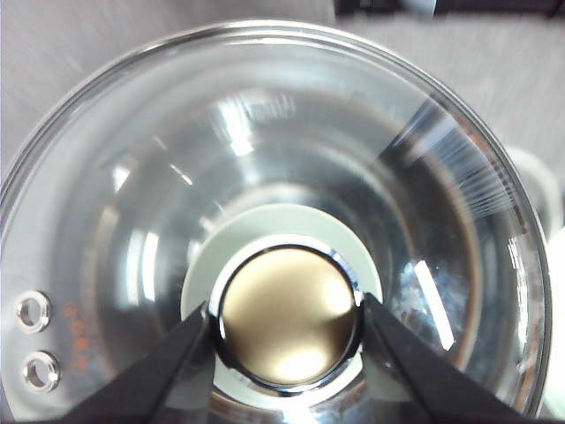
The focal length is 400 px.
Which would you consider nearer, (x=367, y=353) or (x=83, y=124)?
(x=367, y=353)

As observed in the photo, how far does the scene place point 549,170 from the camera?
1.137 feet

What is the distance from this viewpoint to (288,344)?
92mm

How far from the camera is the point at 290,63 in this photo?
0.174m

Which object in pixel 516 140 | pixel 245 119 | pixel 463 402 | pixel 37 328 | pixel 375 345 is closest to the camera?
pixel 463 402

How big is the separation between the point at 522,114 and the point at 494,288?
233 mm

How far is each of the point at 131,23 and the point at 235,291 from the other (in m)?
0.328

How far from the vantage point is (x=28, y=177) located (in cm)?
15.8

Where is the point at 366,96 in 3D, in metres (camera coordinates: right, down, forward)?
(0.033, -0.051, 0.180)

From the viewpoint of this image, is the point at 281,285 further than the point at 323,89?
No

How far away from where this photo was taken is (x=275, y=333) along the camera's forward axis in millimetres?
93

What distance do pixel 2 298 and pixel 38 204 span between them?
1.51 inches

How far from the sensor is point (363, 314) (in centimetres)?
9.6

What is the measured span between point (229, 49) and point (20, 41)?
277 millimetres

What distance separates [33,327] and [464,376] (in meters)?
0.161

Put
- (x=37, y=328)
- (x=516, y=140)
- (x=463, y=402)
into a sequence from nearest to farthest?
(x=463, y=402)
(x=37, y=328)
(x=516, y=140)

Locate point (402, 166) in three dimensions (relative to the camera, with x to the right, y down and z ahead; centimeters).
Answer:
(5.3, -2.2, 19.7)

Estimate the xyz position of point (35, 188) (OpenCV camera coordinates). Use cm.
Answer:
(-10.2, -0.9, 16.0)

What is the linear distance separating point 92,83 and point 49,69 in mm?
230

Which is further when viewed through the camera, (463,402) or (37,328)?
(37,328)

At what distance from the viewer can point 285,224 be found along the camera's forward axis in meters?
0.118

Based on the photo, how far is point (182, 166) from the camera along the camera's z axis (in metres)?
0.193

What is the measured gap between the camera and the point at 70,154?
0.540 feet
